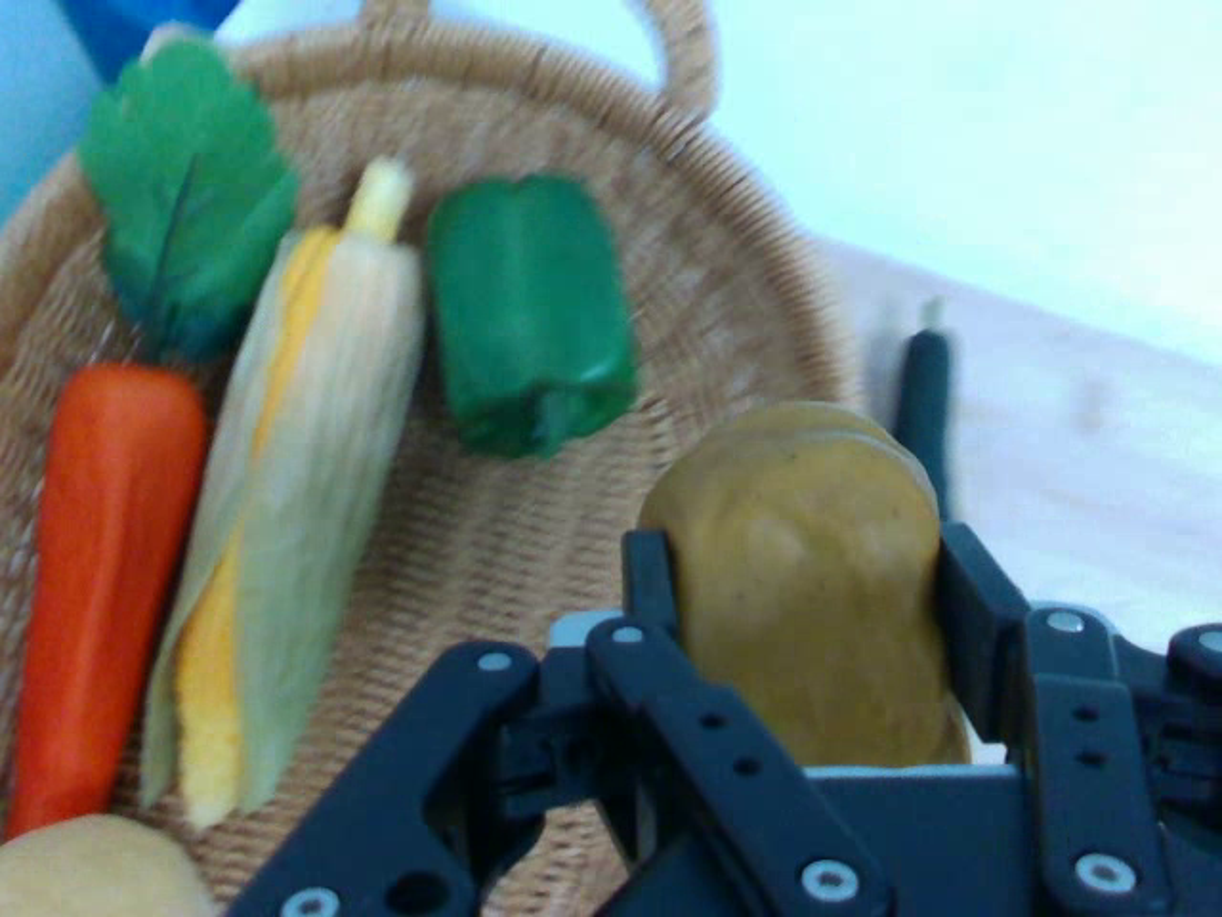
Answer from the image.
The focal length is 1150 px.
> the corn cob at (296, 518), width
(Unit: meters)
approx. 0.052 m
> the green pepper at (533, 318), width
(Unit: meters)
approx. 0.061 m
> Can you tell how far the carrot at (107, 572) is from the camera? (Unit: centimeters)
approx. 34.1 cm
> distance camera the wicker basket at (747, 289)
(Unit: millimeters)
approx. 386 mm
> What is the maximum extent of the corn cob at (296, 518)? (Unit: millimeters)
approx. 217 mm
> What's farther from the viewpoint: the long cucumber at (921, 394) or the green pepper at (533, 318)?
the long cucumber
